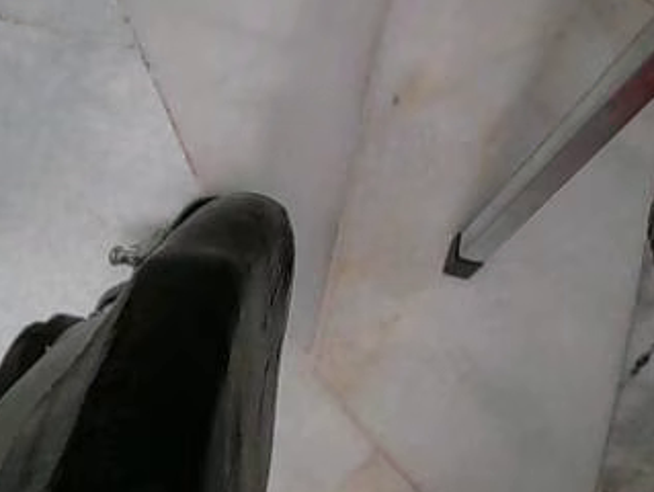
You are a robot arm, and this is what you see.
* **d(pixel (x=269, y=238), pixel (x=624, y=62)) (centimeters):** 36
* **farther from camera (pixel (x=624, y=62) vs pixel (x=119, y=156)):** pixel (x=119, y=156)
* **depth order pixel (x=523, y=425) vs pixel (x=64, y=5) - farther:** pixel (x=523, y=425)
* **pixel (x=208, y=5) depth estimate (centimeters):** 60
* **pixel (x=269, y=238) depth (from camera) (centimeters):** 9
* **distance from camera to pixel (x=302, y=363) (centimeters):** 66
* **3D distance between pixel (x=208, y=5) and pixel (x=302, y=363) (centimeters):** 28
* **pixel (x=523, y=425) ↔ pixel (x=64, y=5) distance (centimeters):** 48
